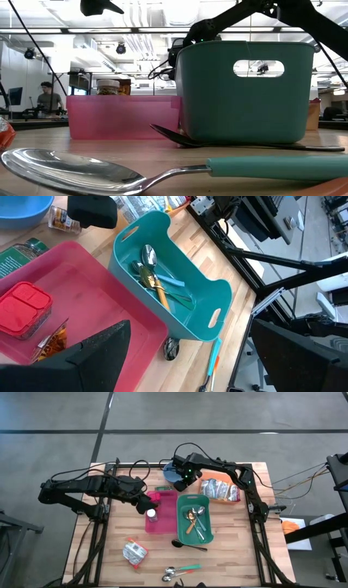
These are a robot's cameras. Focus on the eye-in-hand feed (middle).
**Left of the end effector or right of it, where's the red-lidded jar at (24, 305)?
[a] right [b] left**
b

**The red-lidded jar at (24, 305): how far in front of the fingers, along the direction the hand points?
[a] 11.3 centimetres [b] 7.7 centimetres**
a

